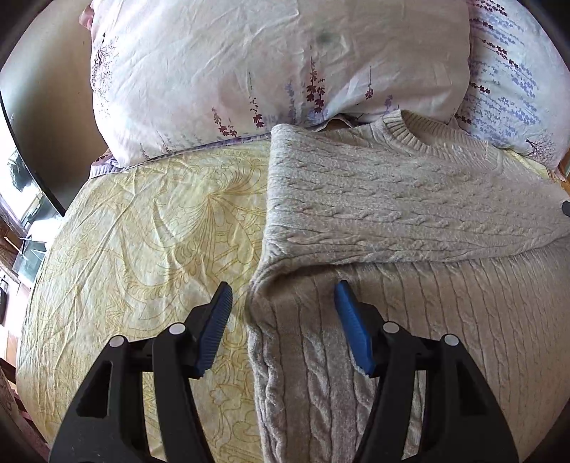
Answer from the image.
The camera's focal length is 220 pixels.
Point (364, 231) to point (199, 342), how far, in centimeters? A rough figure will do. 11 cm
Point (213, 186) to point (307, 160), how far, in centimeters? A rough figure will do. 9 cm
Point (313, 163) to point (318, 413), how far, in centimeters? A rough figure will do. 17 cm
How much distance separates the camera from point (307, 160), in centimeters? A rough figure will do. 17 cm
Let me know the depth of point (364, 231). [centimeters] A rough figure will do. 13 cm
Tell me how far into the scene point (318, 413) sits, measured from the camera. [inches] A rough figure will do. 3 in
